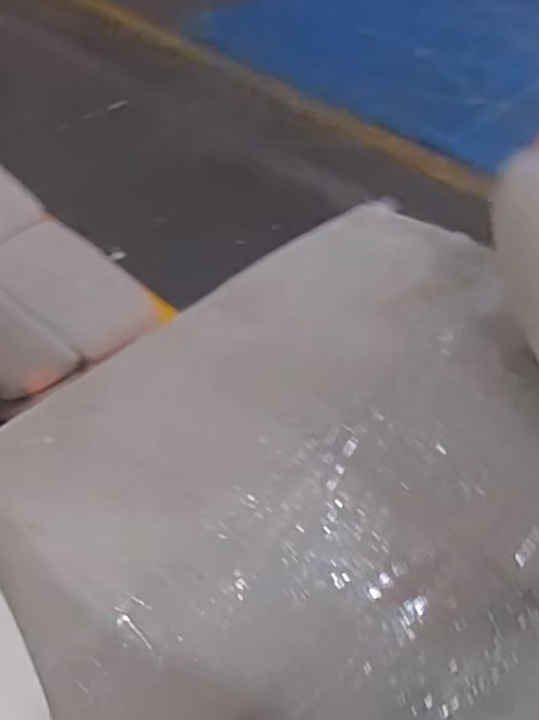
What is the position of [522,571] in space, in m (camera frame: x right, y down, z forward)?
(0.245, 0.207, 0.610)

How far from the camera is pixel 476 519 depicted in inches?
25.90

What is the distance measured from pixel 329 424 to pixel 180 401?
0.18 m

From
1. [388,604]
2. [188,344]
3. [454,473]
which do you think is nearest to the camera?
[388,604]

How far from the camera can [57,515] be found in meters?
0.64

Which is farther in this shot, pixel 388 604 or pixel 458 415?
pixel 458 415

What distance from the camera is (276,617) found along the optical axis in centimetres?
56.5

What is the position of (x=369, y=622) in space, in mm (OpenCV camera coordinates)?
(97, 245, 562)

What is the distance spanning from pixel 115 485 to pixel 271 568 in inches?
7.88

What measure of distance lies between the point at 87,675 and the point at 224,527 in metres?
0.21

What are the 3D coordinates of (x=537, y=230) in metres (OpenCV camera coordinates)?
(0.319, -0.135, 0.896)

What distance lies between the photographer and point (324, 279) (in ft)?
3.10

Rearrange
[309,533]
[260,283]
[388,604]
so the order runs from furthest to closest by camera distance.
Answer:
[260,283]
[309,533]
[388,604]

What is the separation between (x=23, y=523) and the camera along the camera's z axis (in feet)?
2.04

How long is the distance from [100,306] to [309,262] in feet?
2.31

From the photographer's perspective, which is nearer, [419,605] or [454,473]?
[419,605]

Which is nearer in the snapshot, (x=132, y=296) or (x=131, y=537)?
(x=131, y=537)

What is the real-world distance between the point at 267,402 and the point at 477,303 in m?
0.30

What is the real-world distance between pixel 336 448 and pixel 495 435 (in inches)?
6.90

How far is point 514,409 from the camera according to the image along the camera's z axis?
762 mm

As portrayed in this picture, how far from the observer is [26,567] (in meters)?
0.58

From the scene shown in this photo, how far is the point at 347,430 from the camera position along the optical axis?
0.74 m

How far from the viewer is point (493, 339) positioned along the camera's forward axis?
32.78 inches
